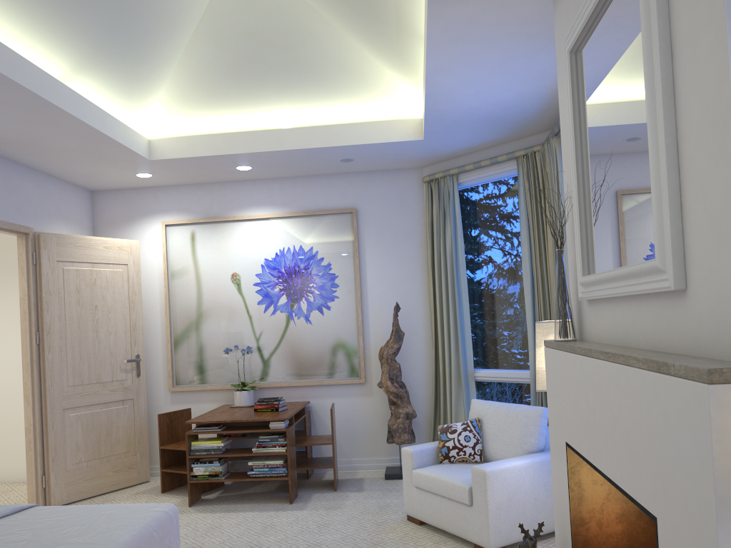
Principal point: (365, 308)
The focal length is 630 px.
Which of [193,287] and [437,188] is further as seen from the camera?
[193,287]

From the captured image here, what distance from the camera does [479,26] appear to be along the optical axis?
2740 mm

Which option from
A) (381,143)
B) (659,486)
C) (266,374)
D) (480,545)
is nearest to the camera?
(659,486)

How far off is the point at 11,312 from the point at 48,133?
2324 millimetres

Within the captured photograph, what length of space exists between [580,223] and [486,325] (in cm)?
278

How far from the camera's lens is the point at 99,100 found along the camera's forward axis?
4049 mm

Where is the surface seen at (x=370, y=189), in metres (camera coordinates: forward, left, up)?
(5.31, -0.04, 0.99)

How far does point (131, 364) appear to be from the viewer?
5.20 metres

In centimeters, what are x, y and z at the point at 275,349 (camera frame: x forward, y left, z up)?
(534, 76, -35)

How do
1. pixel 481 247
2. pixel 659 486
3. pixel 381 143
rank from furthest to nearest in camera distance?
pixel 481 247 → pixel 381 143 → pixel 659 486

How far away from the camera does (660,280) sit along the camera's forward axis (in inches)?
58.6

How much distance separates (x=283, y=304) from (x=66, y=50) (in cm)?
251

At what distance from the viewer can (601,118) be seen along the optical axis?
6.36 feet

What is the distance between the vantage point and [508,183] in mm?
4733

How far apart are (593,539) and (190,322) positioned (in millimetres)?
3972

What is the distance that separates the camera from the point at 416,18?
10.8 ft

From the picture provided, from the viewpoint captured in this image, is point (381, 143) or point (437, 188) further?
point (437, 188)

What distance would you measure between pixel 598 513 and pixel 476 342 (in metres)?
2.79

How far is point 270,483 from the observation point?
5.02 meters

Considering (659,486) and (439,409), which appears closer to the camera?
(659,486)

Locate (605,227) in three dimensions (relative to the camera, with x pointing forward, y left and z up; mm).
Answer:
(1960, -743, 248)

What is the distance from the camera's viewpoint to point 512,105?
12.5 feet

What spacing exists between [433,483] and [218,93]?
2982mm
